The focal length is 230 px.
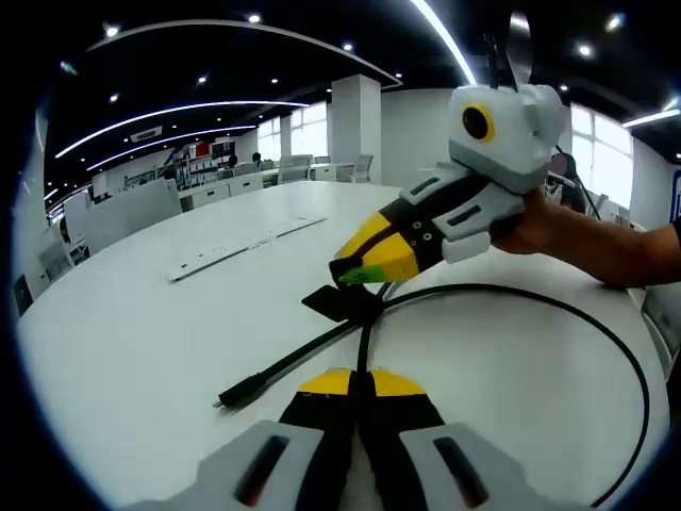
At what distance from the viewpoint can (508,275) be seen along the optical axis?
0.225m

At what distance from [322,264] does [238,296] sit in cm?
10.4

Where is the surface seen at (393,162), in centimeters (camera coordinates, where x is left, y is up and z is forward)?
(-90.5, 235.5, 488.5)

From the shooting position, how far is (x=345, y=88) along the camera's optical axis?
3482mm

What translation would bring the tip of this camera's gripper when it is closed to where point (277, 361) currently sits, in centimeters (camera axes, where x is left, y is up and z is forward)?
(5.1, -1.8, 1.3)

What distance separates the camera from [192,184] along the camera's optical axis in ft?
13.445

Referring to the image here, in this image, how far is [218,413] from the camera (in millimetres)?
94

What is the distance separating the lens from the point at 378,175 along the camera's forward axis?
4.439 metres

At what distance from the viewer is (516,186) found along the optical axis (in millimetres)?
120

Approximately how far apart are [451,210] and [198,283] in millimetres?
280

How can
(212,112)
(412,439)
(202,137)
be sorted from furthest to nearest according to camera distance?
1. (202,137)
2. (212,112)
3. (412,439)

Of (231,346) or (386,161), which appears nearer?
(231,346)

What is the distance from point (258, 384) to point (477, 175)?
0.713 ft

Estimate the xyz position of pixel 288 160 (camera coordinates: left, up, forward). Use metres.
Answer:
(0.768, 1.187, 2.347)

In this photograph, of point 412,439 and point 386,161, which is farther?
point 386,161

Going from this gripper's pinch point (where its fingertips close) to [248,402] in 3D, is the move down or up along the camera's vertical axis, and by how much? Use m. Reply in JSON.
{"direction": "down", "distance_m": 0.035}

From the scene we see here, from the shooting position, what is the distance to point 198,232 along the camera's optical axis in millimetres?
407

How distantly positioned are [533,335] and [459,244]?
112 millimetres

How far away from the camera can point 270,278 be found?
9.31 inches

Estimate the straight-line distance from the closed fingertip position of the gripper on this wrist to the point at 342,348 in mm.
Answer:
28

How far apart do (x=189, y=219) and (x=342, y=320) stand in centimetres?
63.3

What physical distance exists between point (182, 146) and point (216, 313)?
25.779ft

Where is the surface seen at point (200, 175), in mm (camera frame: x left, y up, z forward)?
(3758, 2120, 4217)

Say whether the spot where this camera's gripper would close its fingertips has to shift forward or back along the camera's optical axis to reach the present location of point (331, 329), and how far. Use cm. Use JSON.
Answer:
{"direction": "forward", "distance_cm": 4.3}

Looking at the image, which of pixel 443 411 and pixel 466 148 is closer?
pixel 443 411

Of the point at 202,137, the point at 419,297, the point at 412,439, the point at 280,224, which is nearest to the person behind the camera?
the point at 412,439

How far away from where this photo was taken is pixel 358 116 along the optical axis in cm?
361.6
